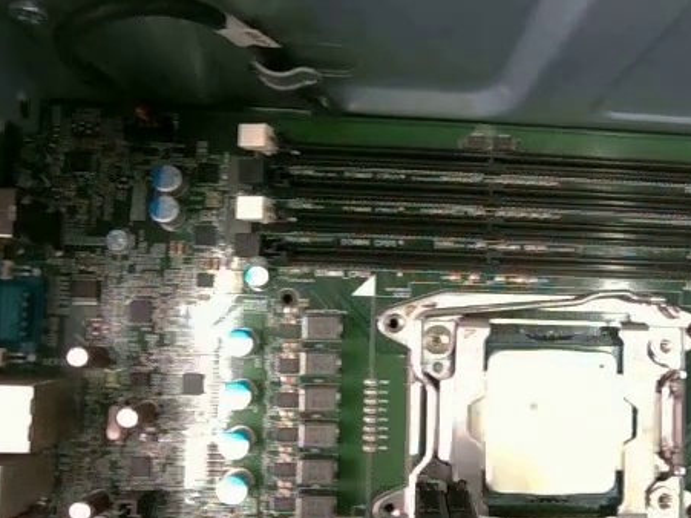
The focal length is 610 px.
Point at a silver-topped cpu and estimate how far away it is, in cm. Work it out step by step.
Position in the image: (556, 422)
Edge pixels: (478, 422), (632, 422)
Span in the image = 632 - 478 = 154 px
Actual span: about 4.7 cm
Depth = focal length * actual span / span in the image = 610 * 4.7 / 154 = 18.6 cm
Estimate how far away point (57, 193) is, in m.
0.18
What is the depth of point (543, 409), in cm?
18.0
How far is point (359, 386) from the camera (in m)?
0.18
